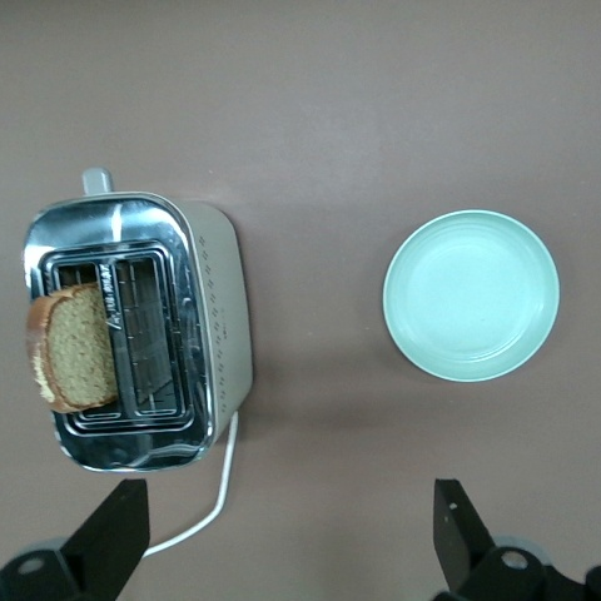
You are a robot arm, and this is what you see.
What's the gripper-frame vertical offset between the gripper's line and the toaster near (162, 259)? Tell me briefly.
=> Estimate: 79 mm up.
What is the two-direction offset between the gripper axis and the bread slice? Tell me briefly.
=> Roughly 200 mm to the left and 2 mm up.
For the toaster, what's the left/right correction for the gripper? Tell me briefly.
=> Looks like 127 mm to the left.
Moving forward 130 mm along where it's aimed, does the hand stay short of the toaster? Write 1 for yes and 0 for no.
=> 1
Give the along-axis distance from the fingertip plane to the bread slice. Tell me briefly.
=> 238 mm or so.
